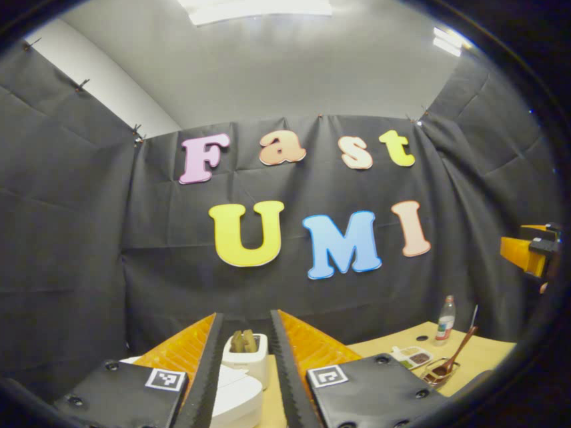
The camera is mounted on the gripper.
**Question:** What distance is point (374,304) from the camera at?
**Answer:** 86.0 centimeters

**Question:** Check whether the distance from the camera to point (403,327) exceeds 50 centimeters.
**Answer:** yes

**Question:** I'd like the distance from the camera to point (220,104).
**Answer:** 250.8 centimeters

**Question:** What depth does the camera see point (353,76) at?
**Answer:** 205.6 centimeters

**Question:** Let me know the depth of point (201,222).
**Answer:** 94.7 centimeters

**Question:** depth of point (287,205)
**Answer:** 100.7 centimeters

**Question:** Point (374,304) and point (287,205): distance?
**Answer:** 68.3 centimeters

